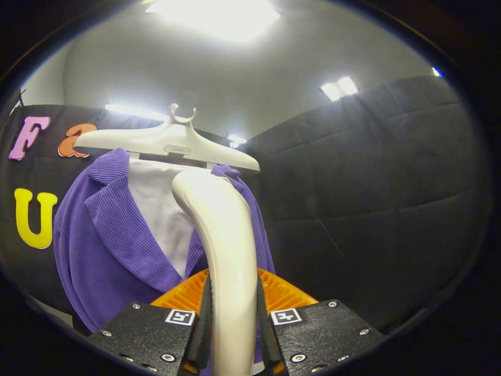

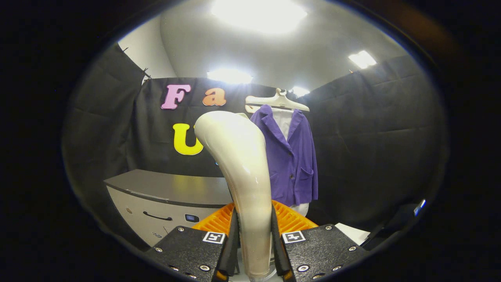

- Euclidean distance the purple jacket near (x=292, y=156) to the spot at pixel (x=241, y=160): 0.47 metres
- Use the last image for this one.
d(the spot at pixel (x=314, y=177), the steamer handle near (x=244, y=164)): 0.59 metres
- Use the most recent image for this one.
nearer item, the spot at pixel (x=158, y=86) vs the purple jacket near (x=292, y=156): the purple jacket near (x=292, y=156)
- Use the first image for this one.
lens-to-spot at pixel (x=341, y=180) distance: 0.60 metres
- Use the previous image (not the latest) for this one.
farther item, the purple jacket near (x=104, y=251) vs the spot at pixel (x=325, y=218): the spot at pixel (x=325, y=218)
